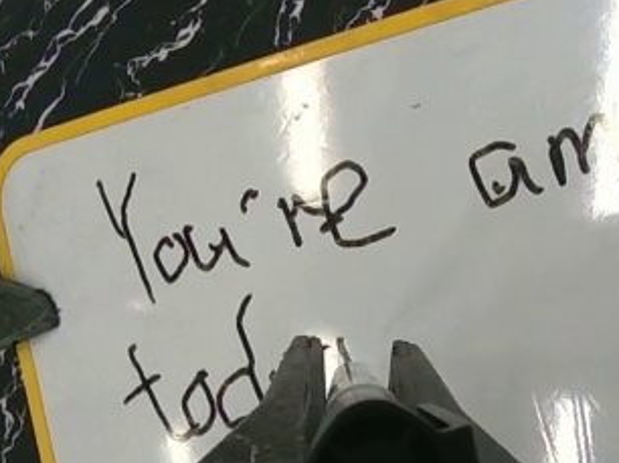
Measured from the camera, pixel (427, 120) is 0.24 metres away.
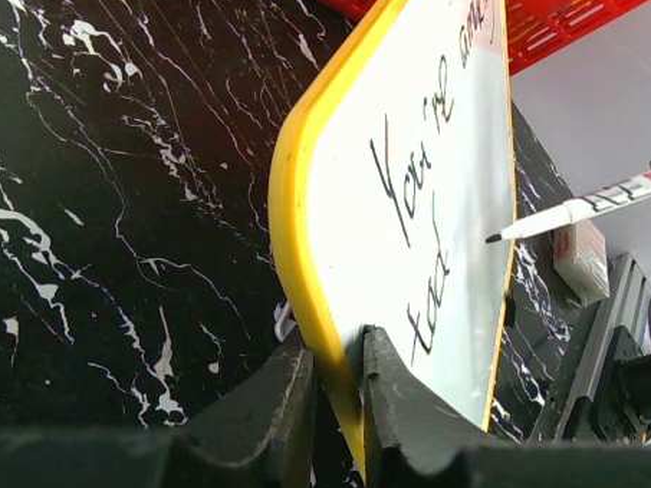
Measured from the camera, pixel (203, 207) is 0.31 metres away.
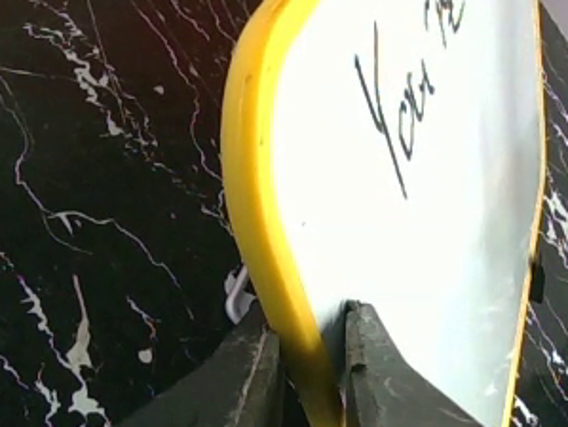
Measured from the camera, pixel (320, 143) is 0.13 metres away.
